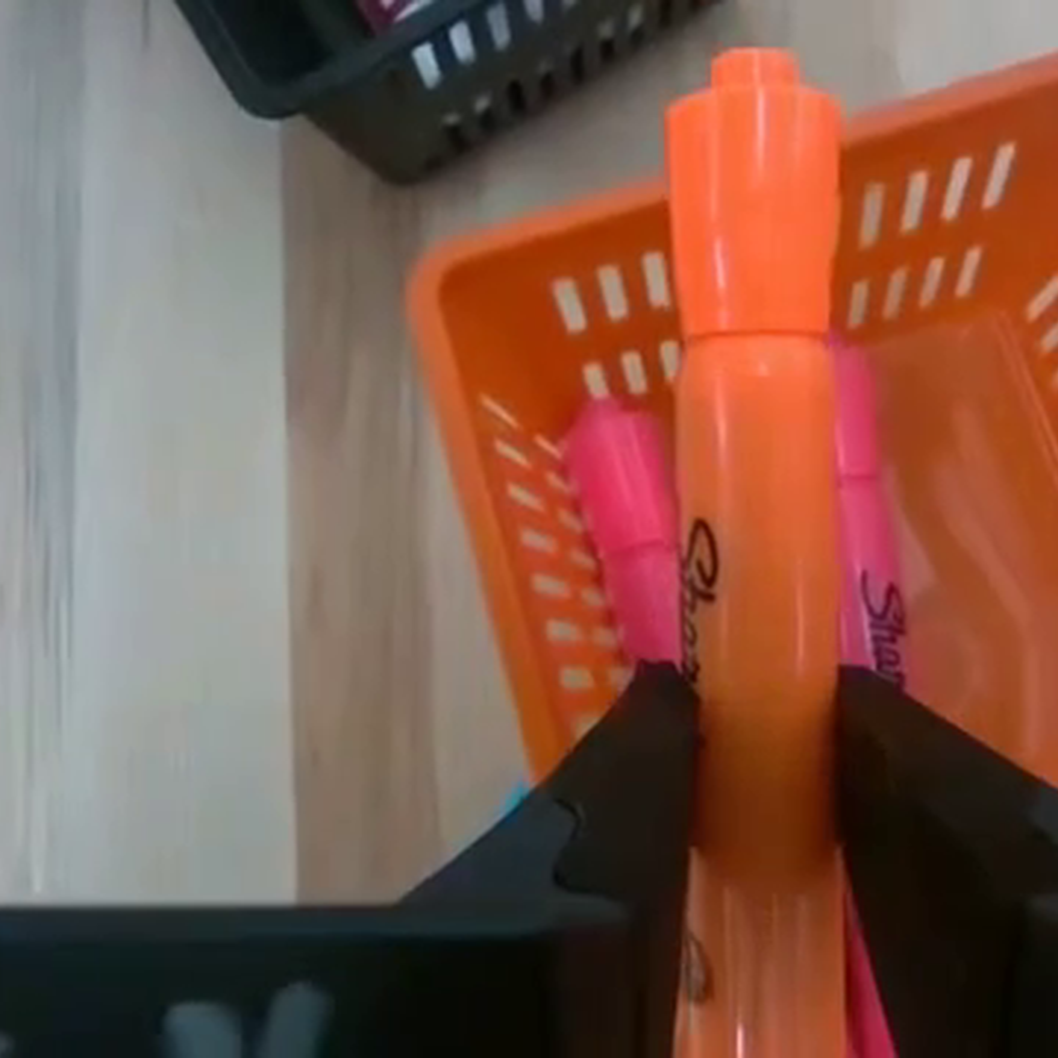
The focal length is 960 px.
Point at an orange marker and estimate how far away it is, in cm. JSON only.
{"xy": [759, 127], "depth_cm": 9.2}
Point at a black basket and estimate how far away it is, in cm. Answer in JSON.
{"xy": [412, 92], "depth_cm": 16.5}
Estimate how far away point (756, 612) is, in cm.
9.4
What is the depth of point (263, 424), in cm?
18.9
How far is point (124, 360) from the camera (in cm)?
19.3
